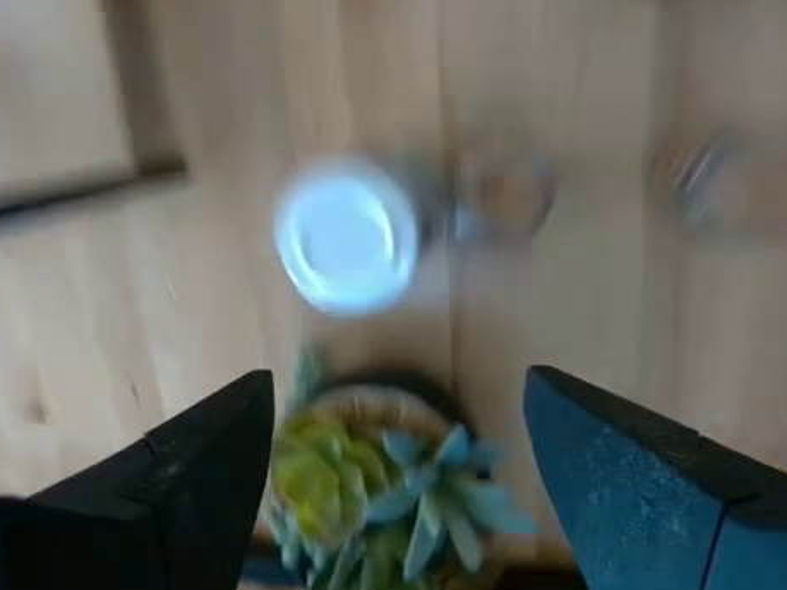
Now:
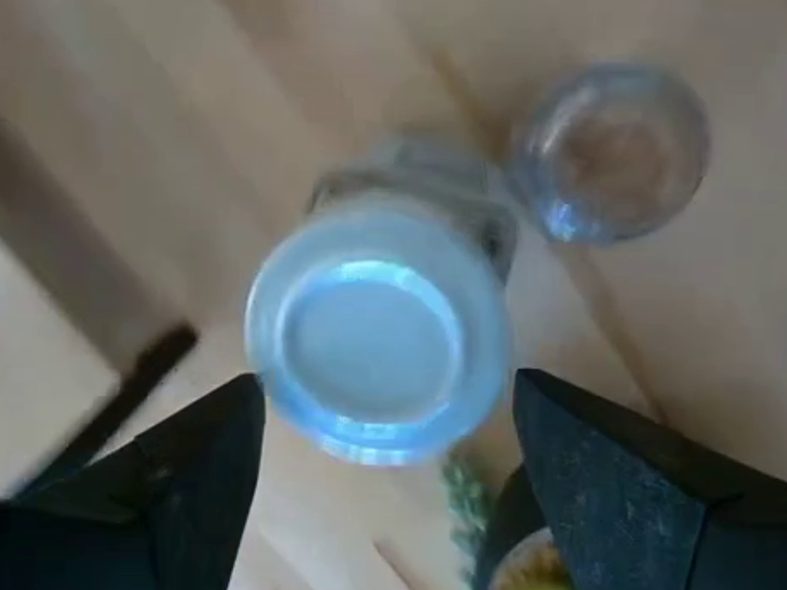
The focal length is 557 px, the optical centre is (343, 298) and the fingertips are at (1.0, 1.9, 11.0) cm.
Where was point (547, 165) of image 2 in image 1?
[467, 185]
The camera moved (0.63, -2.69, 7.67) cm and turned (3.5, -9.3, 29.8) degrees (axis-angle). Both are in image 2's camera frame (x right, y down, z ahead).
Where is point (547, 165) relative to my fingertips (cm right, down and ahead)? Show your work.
In image 1: (467, 185)
Lens distortion: small
With the camera's turn undone = (467, 185) rotated by (-3.5, 9.3, -29.8) degrees = (492, 144)
Parallax in x = 492 - 547 = -55 px
Pixels from centre = 492 - 343 = 149 px
Depth = (focal length * move right - pixels from centre * move ahead) / parallax = (557 * 0.63 - 149 * 7.67) / (-55) = (350.91 - 1142.83) / (-55) = -791.92 / (-55) = 14.4 cm
Right of the camera = (x - centre x) * depth / focal length = (547 - 343) * 14.4 / 557 = 5.3 cm
Down from the camera = (y - centre y) * depth / focal length = (165 - 298) * 14.4 / 557 = -3.4 cm
Offset = (right, down, depth) - fingertips = (5.3, -3.4, 14.4) - (1.0, 1.9, 11.0) = (4.3, -5.3, 3.4) cm
Would closing now pinch that exact spot? no
